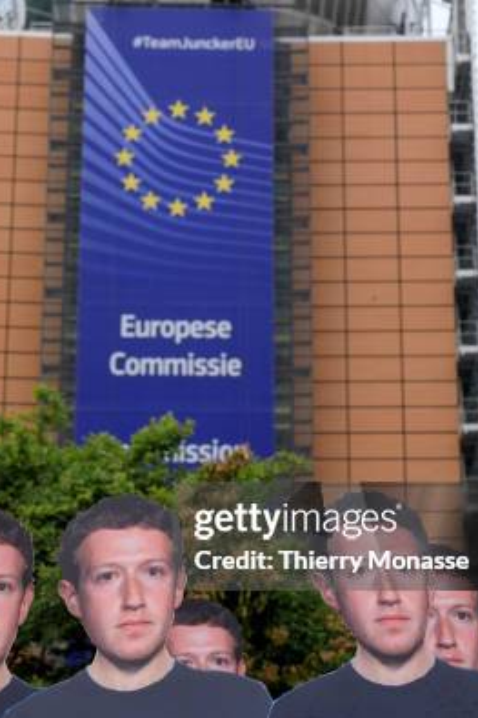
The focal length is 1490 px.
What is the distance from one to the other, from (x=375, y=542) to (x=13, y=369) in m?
33.0

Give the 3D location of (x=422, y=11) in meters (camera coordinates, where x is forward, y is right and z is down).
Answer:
(51.61, 6.36, -12.03)

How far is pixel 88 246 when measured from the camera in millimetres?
41540

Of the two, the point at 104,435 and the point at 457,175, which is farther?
the point at 457,175

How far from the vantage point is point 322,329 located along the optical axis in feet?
139

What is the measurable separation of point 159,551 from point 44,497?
12414mm

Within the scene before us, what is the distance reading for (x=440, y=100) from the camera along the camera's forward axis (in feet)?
146

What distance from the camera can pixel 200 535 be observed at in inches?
371

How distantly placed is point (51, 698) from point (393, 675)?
6.80 ft

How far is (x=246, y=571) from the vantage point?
30.9 feet

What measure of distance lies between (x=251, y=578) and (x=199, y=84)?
116ft

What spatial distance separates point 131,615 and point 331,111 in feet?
121

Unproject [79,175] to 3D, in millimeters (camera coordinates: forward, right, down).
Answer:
(43347, -4639, -5325)

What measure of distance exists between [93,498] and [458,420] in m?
21.3

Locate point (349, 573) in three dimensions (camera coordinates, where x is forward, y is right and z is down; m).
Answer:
(9.34, 0.69, 1.34)

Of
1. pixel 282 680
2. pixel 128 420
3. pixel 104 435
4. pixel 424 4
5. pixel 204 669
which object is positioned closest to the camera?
pixel 204 669

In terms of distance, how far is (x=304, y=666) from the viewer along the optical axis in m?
19.5

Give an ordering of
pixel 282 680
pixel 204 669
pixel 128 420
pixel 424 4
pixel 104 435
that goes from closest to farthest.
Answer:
pixel 204 669 < pixel 282 680 < pixel 104 435 < pixel 128 420 < pixel 424 4

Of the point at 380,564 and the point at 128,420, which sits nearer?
the point at 380,564

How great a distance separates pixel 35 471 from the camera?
2282cm

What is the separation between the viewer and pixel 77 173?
43379 millimetres

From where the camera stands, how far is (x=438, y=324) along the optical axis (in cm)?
4190
